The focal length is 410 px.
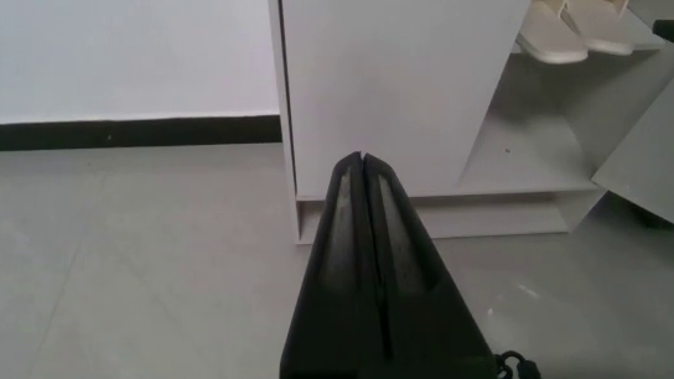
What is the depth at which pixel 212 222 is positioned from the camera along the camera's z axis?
65.9 centimetres

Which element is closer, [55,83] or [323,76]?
[323,76]

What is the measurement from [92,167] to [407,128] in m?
0.57

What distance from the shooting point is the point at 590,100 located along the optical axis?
1.912 ft

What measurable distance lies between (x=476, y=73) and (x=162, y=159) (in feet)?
1.82

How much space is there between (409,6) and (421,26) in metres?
0.02

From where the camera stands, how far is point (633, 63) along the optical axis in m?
0.50

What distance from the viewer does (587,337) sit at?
580 millimetres

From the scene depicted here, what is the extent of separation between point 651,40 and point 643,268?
1.259 ft

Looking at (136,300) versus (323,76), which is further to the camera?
(136,300)

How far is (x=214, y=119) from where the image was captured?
27.78 inches

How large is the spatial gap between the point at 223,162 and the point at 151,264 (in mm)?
211

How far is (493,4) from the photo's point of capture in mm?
350

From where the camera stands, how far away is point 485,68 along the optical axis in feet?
1.32

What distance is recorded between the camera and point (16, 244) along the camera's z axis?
0.63m

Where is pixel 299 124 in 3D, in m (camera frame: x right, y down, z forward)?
(-0.041, -0.071, 0.435)

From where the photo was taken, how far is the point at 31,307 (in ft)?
1.88

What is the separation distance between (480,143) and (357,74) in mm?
302

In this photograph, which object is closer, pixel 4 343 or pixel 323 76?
pixel 323 76

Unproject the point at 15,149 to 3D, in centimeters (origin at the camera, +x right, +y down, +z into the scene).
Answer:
(-59.0, -7.4, 71.9)

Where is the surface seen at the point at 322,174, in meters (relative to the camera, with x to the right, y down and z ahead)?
(-0.018, -0.020, 0.499)
